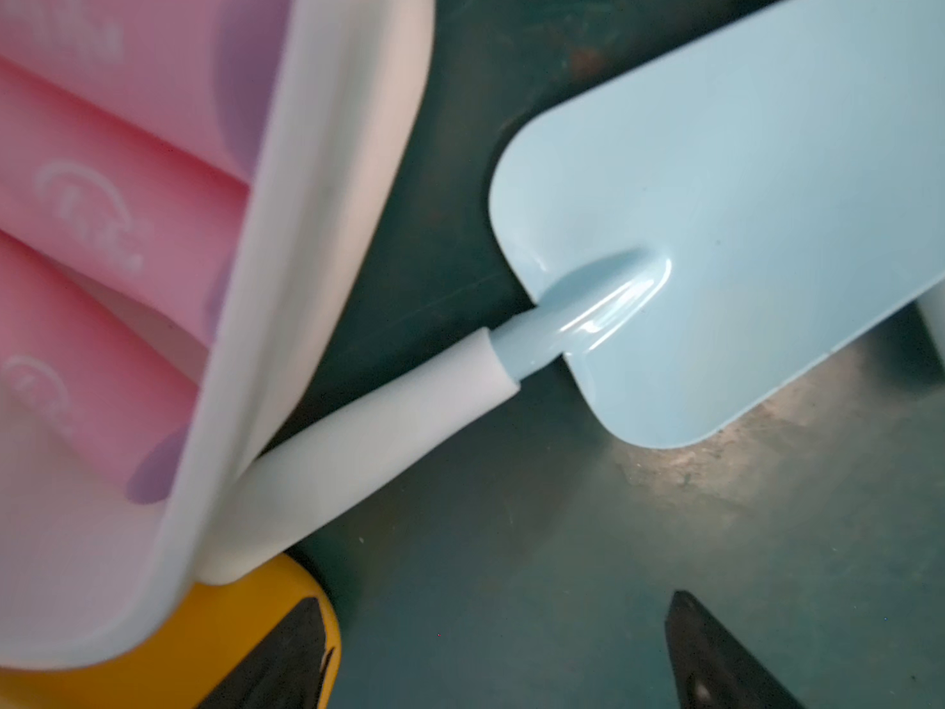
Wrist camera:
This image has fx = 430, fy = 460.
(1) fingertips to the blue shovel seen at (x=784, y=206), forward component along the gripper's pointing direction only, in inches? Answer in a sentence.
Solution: Measured along the approach axis, the fingertips are short of the blue shovel seen at (x=784, y=206) by 1.0 in.
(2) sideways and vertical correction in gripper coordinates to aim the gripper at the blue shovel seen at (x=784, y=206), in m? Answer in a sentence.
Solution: The sideways and vertical offset from the gripper's axis to the blue shovel seen at (x=784, y=206) is 0.058 m to the right and 0.073 m up.
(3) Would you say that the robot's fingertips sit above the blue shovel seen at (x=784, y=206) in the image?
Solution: No.
